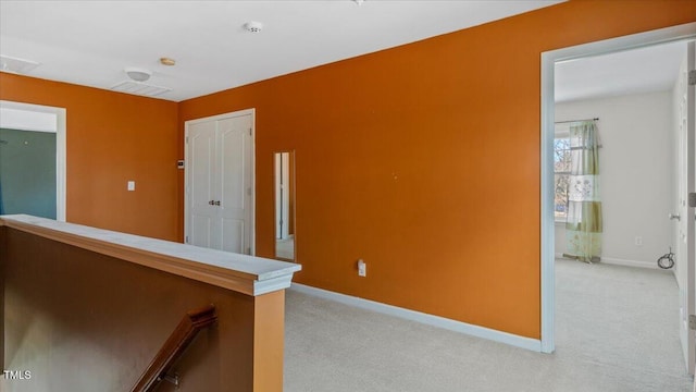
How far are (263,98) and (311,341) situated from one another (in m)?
2.88

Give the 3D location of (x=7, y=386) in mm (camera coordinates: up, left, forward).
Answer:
(-1513, 2718, 2971)

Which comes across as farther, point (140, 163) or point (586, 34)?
point (140, 163)

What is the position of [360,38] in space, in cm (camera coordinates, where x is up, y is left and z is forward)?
(132, -11, 314)

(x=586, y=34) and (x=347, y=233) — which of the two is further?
(x=347, y=233)

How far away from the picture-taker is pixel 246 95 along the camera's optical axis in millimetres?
4660

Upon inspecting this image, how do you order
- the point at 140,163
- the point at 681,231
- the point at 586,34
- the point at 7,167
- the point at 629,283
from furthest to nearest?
1. the point at 7,167
2. the point at 140,163
3. the point at 629,283
4. the point at 681,231
5. the point at 586,34

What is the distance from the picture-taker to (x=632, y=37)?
2281 mm

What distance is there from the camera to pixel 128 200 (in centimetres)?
512

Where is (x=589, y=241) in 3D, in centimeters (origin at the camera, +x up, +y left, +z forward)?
(-66, -354, 545)

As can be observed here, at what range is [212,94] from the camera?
16.7ft

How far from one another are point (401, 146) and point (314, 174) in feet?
3.51

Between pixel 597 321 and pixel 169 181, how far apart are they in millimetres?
5518

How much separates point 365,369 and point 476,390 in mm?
671

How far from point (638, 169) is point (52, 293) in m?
6.54

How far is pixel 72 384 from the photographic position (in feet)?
7.16

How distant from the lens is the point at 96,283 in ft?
6.40

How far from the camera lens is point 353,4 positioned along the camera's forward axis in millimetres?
2539

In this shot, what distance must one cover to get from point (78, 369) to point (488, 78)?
10.7 feet

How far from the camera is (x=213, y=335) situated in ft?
4.08

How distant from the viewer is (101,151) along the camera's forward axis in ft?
15.8

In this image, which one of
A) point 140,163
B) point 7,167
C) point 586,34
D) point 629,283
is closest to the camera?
point 586,34

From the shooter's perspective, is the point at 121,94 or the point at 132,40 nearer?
the point at 132,40
